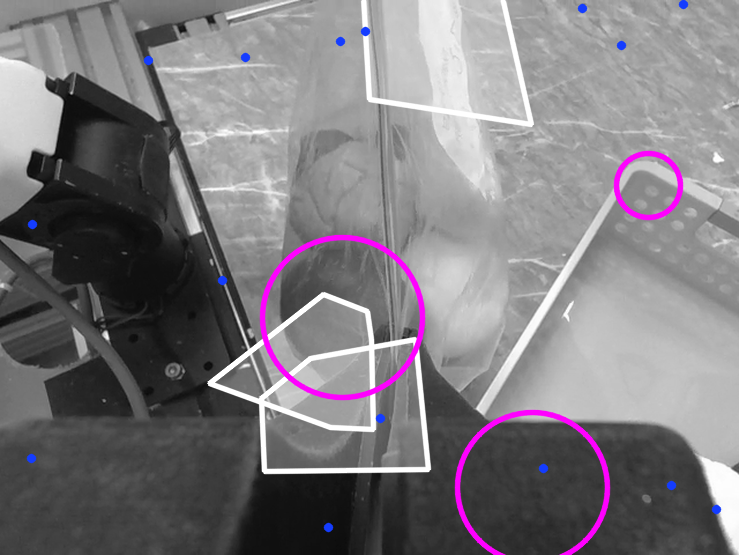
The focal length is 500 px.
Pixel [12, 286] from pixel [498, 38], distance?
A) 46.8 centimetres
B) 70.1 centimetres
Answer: A) 46.8 centimetres
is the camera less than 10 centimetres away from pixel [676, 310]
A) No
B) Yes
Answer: A) No
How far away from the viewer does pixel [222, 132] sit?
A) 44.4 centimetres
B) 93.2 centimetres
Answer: A) 44.4 centimetres
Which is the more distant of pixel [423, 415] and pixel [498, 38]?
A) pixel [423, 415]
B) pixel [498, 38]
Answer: B) pixel [498, 38]
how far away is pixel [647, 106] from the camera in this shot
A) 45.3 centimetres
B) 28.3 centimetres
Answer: A) 45.3 centimetres
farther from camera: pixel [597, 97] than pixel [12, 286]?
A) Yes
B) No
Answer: A) Yes
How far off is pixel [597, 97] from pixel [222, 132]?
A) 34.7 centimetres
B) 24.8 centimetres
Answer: A) 34.7 centimetres
